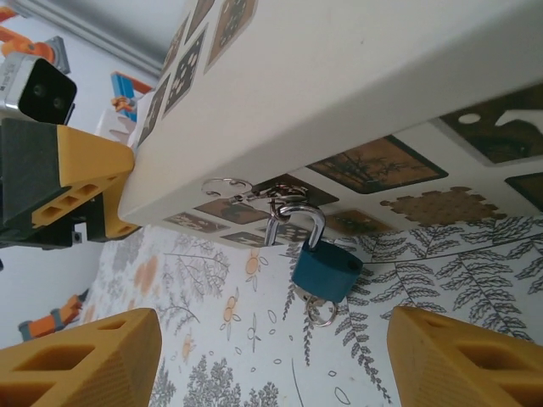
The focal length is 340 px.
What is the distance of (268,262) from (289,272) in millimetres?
22

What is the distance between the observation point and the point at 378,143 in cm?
7.3

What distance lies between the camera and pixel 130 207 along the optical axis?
0.173 metres

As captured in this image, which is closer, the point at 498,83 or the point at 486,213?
the point at 498,83

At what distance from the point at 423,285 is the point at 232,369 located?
13.1 cm

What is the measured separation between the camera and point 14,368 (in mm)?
63

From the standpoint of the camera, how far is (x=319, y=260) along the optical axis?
0.129m

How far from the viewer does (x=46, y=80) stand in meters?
0.235

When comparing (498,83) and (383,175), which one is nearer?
(498,83)

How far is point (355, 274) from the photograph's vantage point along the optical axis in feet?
0.422

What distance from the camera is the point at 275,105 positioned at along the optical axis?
0.076 meters

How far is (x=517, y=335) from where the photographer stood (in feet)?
0.309

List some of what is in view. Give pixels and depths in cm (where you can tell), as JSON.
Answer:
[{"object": "padlock", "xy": [327, 268], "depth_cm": 12.8}, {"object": "thin wire ring", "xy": [321, 315]}]

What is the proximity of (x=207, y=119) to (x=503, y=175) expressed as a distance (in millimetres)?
87

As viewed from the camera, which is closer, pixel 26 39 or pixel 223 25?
pixel 223 25

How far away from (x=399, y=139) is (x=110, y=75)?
86.9cm

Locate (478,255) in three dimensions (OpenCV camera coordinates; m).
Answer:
(0.068, 0.017, 0.109)

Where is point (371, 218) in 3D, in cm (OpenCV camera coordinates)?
(3.7, 0.6, 12.5)
